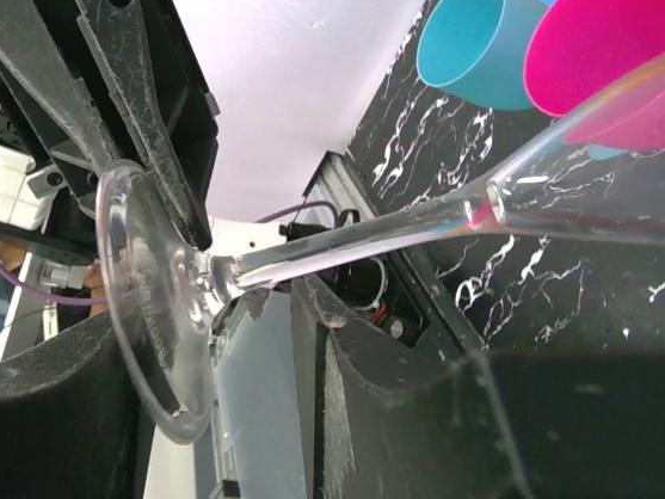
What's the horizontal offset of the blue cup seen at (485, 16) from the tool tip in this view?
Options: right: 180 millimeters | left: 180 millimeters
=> right: 180 millimeters
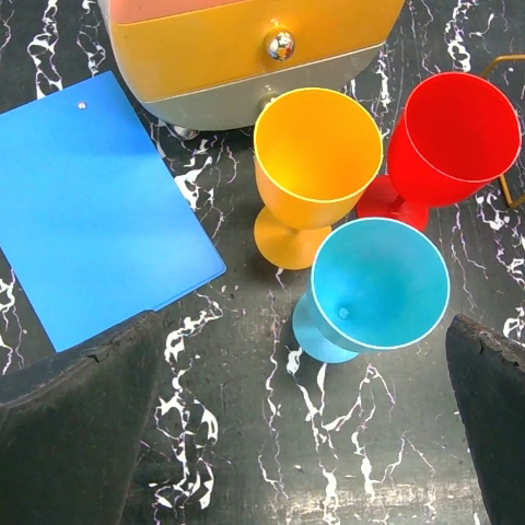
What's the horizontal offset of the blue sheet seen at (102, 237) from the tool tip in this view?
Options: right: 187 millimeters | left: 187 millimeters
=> left: 187 millimeters
